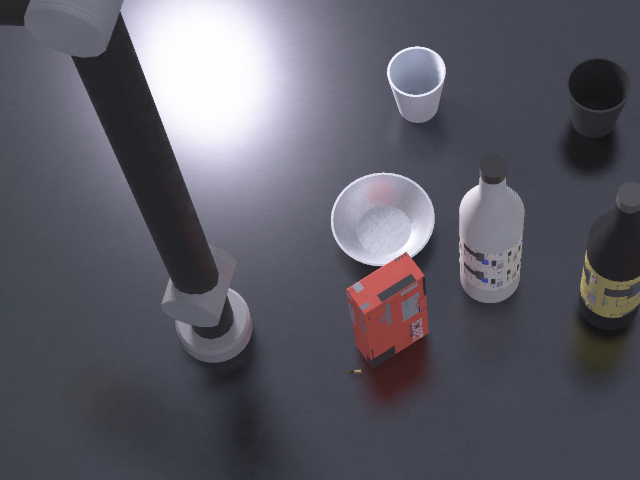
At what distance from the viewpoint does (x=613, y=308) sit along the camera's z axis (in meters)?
1.887

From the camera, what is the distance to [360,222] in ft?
6.687

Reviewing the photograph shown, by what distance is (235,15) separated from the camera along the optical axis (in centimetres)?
219.7

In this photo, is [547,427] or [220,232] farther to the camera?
[220,232]

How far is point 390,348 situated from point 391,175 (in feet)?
0.780

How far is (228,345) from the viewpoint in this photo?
1.947 meters

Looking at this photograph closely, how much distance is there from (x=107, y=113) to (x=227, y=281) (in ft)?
1.483

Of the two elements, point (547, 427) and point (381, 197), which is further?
point (381, 197)

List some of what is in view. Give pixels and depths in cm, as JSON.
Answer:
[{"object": "bowl", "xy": [382, 218], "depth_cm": 203.8}, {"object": "cup", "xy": [417, 82], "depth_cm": 210.4}]

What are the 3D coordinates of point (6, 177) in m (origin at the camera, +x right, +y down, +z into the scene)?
(-0.425, -0.085, 2.117)

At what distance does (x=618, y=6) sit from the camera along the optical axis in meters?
2.149

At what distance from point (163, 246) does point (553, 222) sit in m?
0.565

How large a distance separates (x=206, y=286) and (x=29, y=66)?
1.804 feet

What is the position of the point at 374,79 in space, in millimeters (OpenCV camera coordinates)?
(74, -219, 2133)

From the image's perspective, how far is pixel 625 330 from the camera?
6.390 feet

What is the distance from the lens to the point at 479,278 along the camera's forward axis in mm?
1916

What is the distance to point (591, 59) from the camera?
201.4 centimetres

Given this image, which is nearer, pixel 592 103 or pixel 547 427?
pixel 547 427
